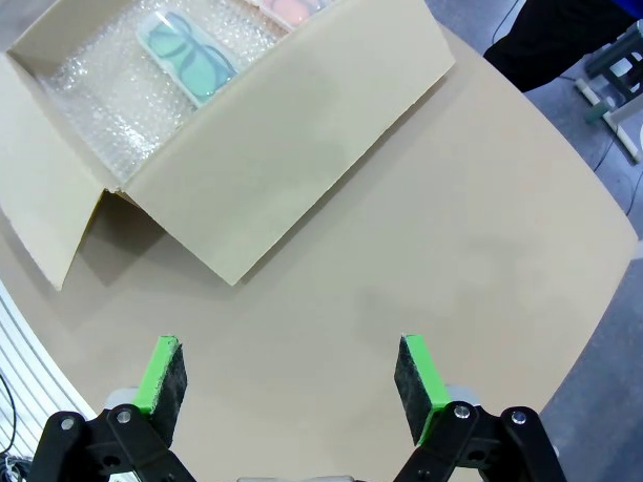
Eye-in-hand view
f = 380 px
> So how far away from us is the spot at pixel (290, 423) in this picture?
32.8cm.
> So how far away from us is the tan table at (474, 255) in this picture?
36.2cm.
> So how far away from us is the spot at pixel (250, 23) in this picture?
37.5cm.
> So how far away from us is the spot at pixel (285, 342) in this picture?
34.0cm.
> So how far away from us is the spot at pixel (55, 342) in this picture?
32.5cm.
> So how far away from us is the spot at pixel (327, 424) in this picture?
32.9cm.
